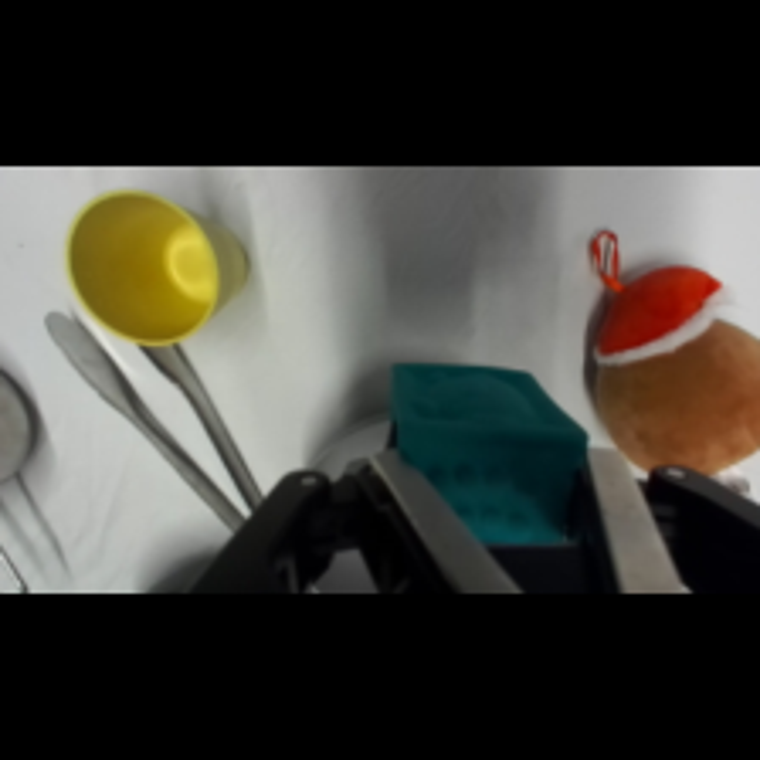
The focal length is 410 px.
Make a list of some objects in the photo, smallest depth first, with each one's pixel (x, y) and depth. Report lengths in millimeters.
plush toy with santa hat: [676, 381]; 240 mm
yellow cup: [150, 269]; 273 mm
metal utensil: [83, 351]; 291 mm
metal utensil: [171, 361]; 294 mm
metal utensil: [15, 415]; 303 mm

